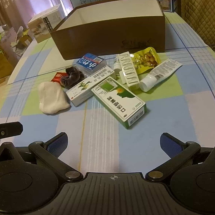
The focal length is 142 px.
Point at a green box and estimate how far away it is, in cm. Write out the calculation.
Position in the image: (119, 99)
Edge pixels: (108, 110), (129, 90)
Span in the image = √((129 − 108)² + (110 − 90)²) = 29 px
True span ≈ 5.9 cm
Depth = focal length × true span ÷ span in the image = 142 × 5.9 ÷ 29 = 28.9 cm
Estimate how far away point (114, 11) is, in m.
0.511
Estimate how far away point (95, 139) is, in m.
0.272
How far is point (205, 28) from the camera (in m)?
0.655
